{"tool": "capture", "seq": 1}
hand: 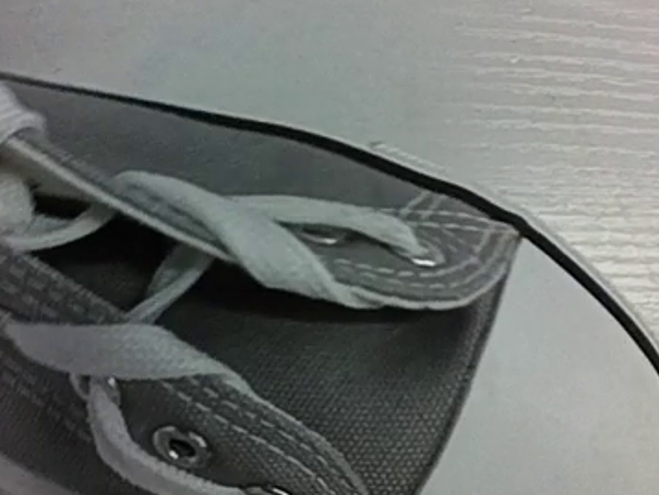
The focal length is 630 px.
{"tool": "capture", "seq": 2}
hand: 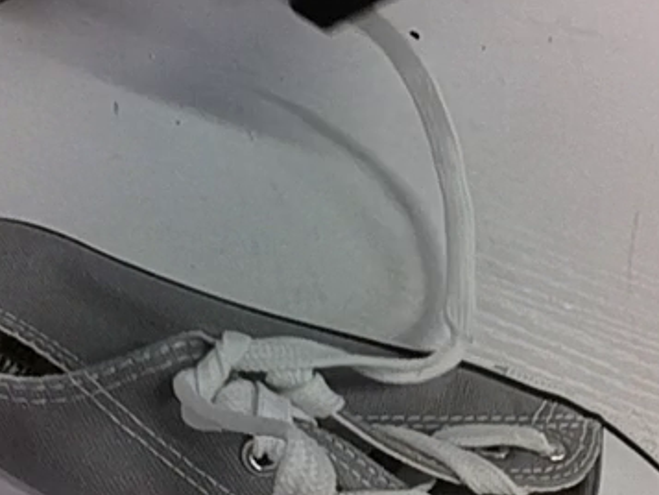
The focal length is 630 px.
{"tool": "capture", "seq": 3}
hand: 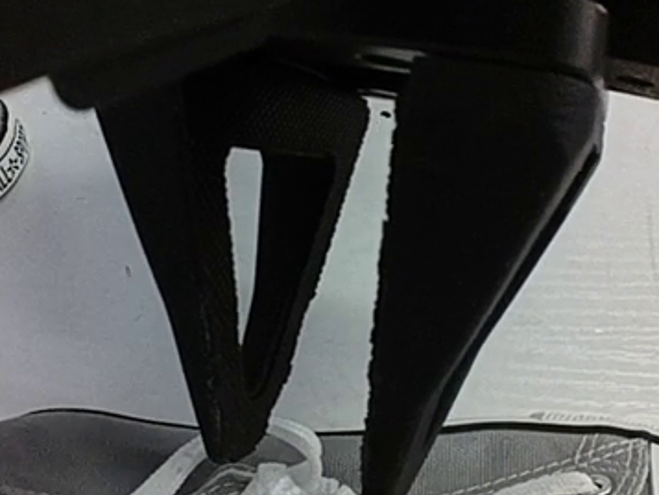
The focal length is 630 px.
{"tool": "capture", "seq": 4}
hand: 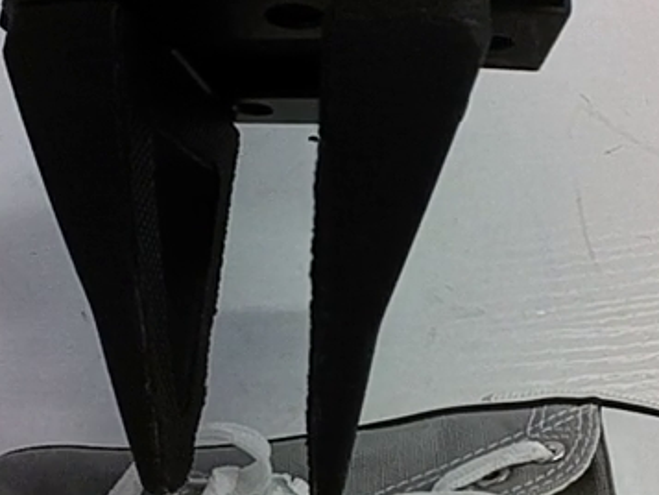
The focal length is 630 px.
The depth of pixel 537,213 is 10 inches.
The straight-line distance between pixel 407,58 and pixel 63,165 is 2 inches.
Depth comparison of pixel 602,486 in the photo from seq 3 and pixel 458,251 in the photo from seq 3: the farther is pixel 602,486 in the photo from seq 3.
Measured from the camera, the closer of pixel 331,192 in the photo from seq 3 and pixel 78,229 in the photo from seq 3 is pixel 331,192 in the photo from seq 3.
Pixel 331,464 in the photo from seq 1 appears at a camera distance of 4 inches.
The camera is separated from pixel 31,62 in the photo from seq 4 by 3 inches.
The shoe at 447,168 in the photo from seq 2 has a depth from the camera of 9 inches.
